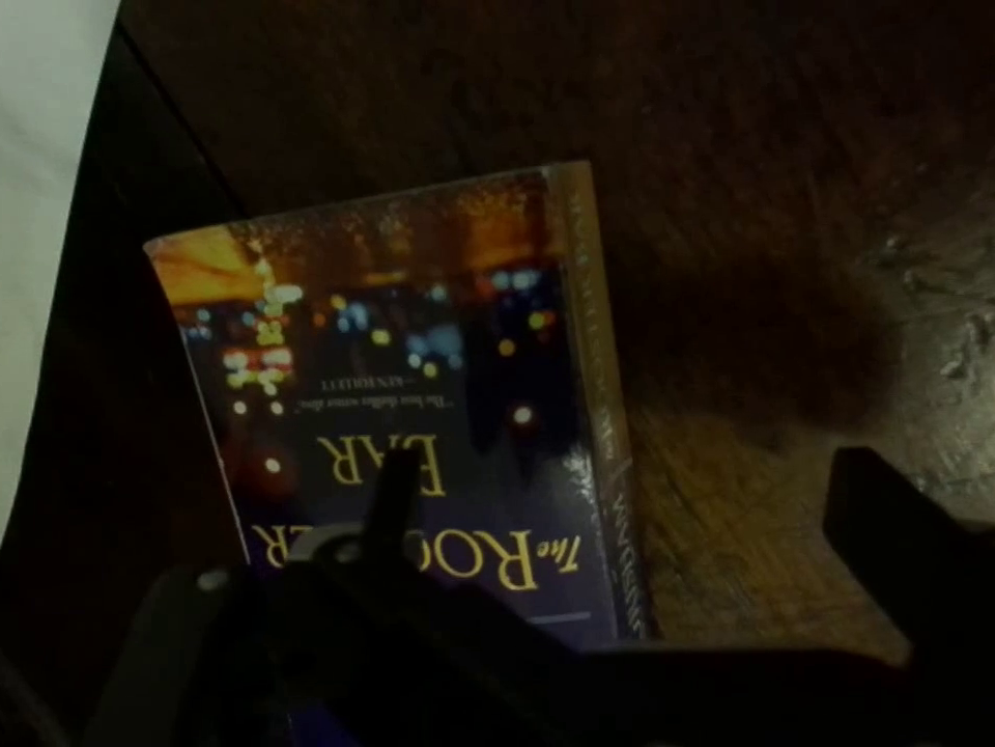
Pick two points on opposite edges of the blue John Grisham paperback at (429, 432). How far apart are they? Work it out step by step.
True size ≈ 10.6 cm
Edges: (224, 470), (620, 398)
Size in pixels = sqrt((620 - 224)^2 + (470 - 398)^2) = 402 px
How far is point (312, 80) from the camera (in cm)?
19.8
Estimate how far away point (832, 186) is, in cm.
16.7
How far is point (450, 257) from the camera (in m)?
0.167
